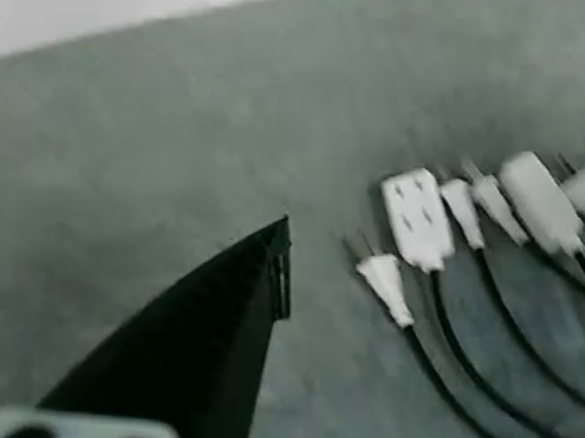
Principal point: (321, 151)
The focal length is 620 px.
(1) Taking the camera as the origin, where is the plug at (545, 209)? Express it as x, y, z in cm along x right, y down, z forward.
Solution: (11.9, 3.1, 33.2)
